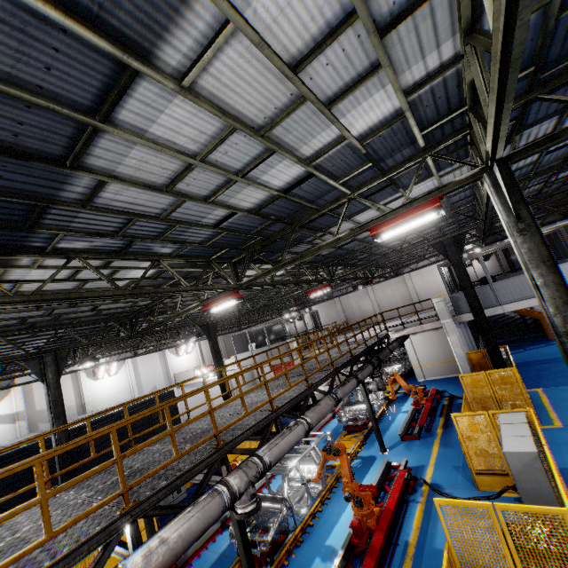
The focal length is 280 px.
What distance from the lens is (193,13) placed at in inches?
103

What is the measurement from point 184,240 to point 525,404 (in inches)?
538

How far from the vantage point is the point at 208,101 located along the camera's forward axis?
3.53m

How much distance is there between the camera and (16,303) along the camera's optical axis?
5.13 m

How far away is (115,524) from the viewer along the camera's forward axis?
14.5 ft

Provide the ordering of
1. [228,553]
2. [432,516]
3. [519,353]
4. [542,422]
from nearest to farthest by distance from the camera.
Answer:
[432,516]
[228,553]
[542,422]
[519,353]

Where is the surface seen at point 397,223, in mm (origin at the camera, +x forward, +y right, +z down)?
(6574, 2619, -1407)

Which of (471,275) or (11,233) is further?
(471,275)

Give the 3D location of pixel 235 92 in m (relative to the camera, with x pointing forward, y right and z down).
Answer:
(3.56, -0.61, -2.40)

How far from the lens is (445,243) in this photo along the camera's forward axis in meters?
12.8

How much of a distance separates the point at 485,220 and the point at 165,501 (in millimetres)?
18389

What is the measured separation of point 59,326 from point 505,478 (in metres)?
16.6

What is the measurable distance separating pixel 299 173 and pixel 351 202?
298 centimetres

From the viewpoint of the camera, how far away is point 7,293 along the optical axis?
5109mm

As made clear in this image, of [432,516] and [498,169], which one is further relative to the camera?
[432,516]

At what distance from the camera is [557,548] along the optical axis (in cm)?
495

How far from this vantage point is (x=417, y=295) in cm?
2767

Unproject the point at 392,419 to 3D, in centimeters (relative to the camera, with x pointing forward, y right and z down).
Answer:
(1527, 585, 728)

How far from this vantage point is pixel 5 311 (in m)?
8.56

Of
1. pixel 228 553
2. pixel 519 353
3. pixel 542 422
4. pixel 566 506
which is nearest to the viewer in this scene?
pixel 566 506

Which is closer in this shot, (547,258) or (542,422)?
(547,258)

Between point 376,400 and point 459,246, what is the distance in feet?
33.1

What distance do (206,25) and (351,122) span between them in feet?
9.19
